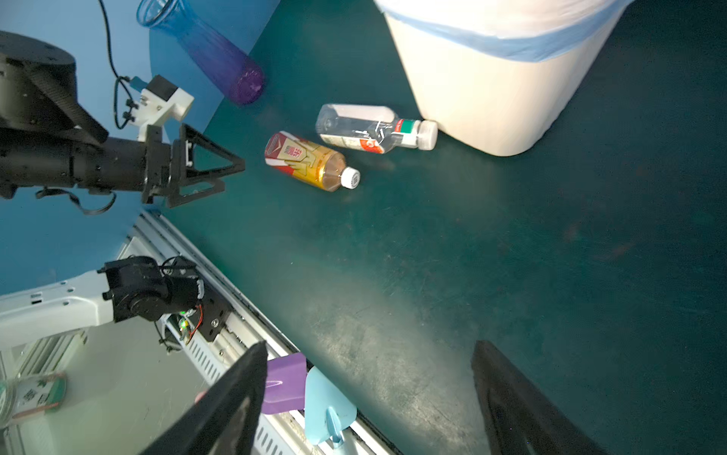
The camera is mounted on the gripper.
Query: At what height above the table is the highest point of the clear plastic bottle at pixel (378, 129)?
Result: ~5.3 centimeters.
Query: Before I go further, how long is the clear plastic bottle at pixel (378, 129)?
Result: ~20.9 centimeters.
